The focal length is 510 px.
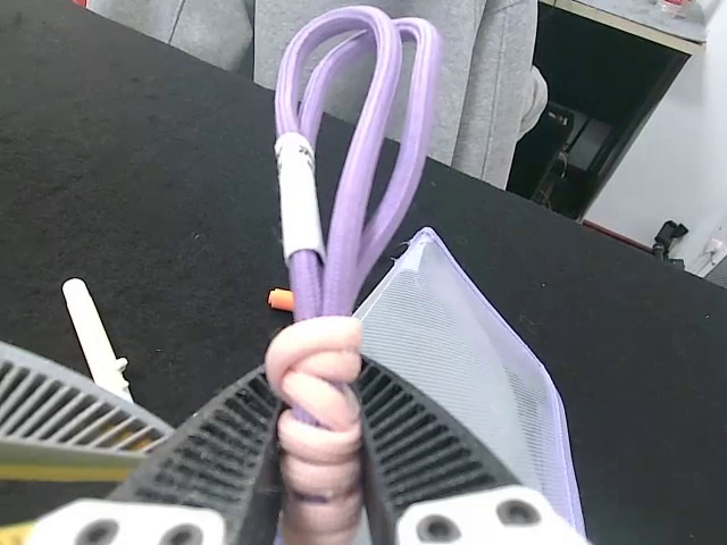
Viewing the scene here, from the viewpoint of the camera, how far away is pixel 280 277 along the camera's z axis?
1.049 feet

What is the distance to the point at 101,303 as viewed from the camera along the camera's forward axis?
11.02 inches

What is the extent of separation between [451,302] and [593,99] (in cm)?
138.3

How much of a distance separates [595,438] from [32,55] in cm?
52.9

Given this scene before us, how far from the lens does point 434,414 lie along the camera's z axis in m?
0.10

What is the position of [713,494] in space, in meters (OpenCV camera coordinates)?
(0.188, 0.120, 0.270)

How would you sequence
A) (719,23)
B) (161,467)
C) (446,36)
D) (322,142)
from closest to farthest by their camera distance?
(161,467) < (322,142) < (446,36) < (719,23)

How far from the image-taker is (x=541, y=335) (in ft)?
1.08

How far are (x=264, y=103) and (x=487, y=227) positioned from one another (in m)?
0.23

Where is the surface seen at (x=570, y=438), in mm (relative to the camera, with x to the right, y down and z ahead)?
(115, 92, 279)

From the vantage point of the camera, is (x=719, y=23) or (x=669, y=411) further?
(x=719, y=23)

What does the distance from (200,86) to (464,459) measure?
0.46 metres

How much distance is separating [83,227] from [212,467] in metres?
0.27

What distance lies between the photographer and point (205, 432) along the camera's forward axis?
9.8cm

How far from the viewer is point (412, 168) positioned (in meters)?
0.13

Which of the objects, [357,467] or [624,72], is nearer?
[357,467]

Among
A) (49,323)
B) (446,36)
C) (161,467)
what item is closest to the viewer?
(161,467)

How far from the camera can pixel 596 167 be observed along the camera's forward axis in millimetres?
1552

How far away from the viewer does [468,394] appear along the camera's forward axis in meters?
0.28

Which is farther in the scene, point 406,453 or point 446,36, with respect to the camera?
point 446,36

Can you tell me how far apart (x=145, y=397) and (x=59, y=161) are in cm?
20.3

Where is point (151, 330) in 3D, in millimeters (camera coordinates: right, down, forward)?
(-109, 34, 274)

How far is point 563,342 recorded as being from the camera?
1.079 ft
